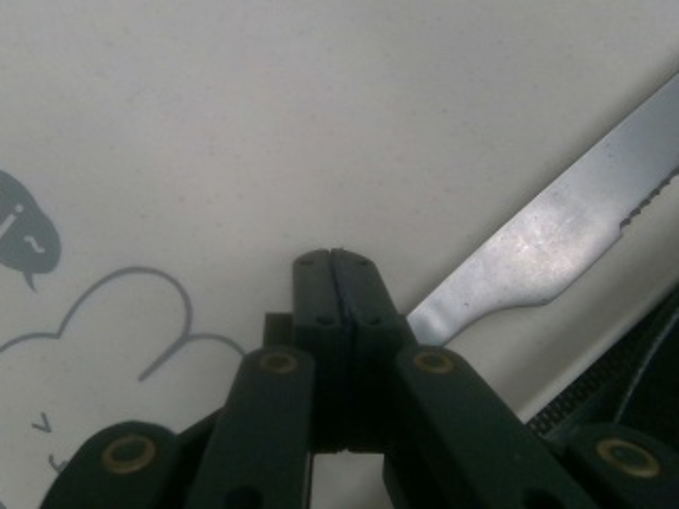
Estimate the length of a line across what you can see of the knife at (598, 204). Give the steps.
Actual size ≈ 1.9 cm
Edge pixels: (568, 170), (620, 229)
Apparent size = √((620 − 568)² + (229 − 170)²) = 79 px
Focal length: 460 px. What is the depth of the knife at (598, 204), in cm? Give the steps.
Depth = focal length × actual size / apparent size = 460 × 1.9 / 79 = 11.1 cm
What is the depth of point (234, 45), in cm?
11.2
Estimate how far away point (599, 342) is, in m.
0.11
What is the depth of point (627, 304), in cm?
10.7
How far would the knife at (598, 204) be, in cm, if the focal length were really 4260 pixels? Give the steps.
Depth = focal length × actual size / apparent size = 4260 × 1.9 / 79 = 102.5 cm
